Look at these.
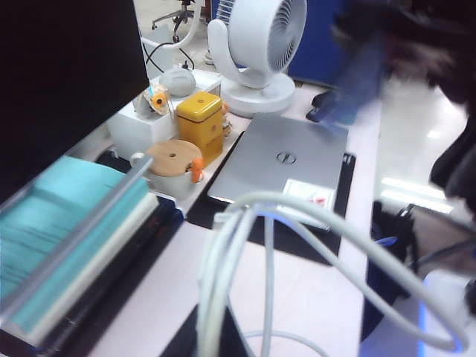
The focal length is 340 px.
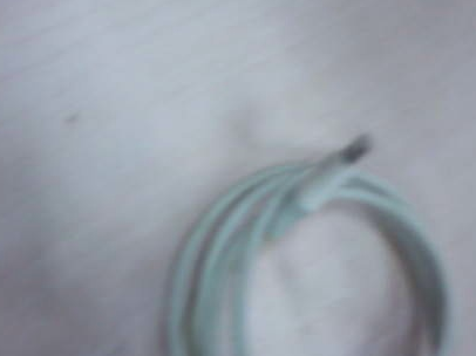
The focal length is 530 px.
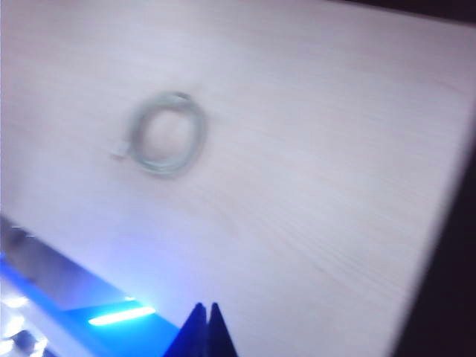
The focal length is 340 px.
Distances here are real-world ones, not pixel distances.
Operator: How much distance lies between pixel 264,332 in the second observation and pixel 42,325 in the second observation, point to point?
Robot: 55 mm or so.
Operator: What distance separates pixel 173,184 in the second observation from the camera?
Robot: 134 mm from the camera.
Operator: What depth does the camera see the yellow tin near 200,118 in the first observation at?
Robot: 638 mm, roughly.
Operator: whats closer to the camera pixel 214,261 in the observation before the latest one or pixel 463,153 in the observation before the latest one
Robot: Pixel 214,261 in the observation before the latest one is closest.
